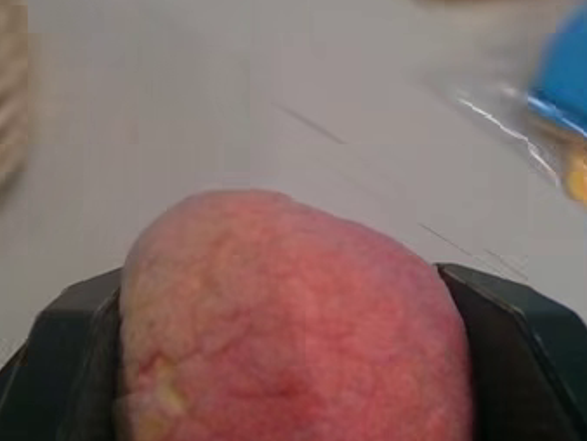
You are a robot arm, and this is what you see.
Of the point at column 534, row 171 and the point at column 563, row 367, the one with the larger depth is the point at column 534, row 171.
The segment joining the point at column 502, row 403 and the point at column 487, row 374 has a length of 5 millimeters.
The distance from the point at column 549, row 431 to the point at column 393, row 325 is 18 millimeters.
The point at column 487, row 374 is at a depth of 78 millimeters.
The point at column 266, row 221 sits 80 millimeters from the camera.
